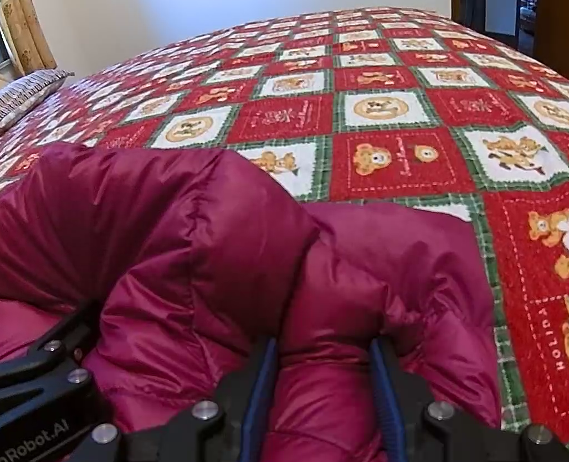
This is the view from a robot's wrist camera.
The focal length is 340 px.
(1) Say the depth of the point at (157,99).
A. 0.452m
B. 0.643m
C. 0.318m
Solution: A. 0.452m
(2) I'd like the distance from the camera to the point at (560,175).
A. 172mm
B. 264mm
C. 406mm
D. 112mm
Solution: A. 172mm
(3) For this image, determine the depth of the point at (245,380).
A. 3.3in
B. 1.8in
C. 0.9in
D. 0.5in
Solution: A. 3.3in
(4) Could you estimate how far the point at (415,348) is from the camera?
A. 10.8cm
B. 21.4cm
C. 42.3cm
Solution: A. 10.8cm
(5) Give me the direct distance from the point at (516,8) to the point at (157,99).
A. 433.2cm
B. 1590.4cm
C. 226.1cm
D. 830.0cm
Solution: A. 433.2cm
